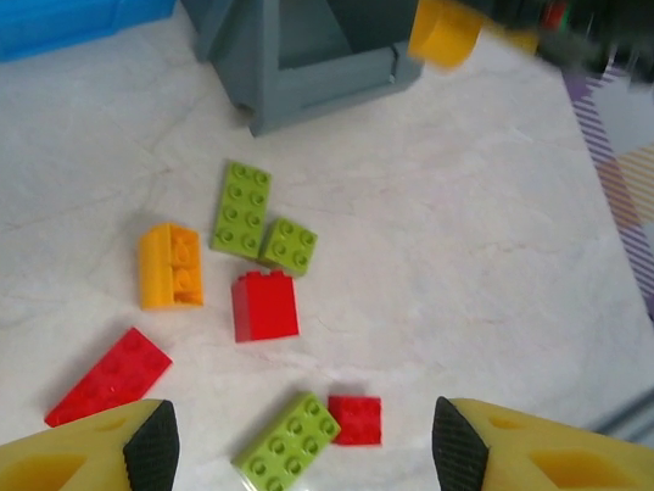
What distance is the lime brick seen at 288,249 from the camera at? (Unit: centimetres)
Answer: 32.3
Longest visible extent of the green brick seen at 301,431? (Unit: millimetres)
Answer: 64
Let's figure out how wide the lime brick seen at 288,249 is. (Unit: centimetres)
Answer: 3.4
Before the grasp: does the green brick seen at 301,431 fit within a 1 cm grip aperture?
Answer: nope
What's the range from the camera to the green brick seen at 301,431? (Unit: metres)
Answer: 0.293
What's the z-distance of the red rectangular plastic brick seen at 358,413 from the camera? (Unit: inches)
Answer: 12.5
